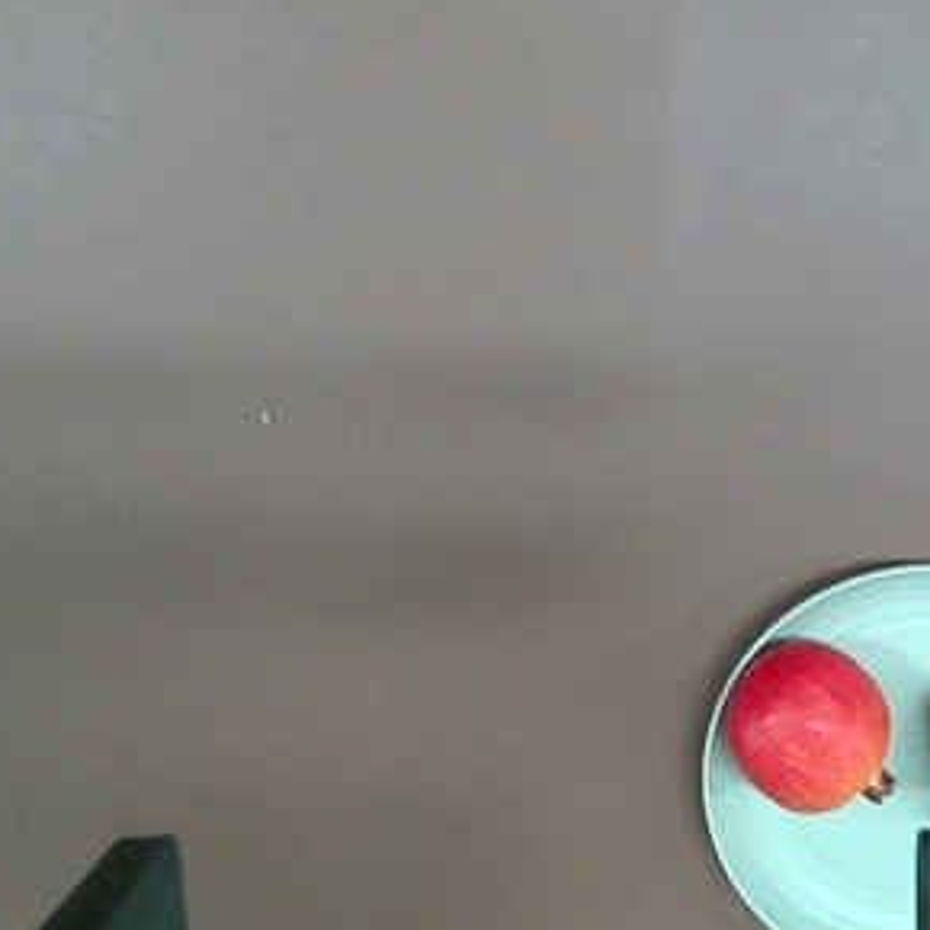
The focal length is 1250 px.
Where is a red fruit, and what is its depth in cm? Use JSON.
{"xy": [806, 716], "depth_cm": 56.6}
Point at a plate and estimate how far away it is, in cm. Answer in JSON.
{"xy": [828, 880], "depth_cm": 63.6}
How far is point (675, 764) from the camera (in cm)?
64.8
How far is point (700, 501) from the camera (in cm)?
62.3
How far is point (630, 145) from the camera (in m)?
0.598
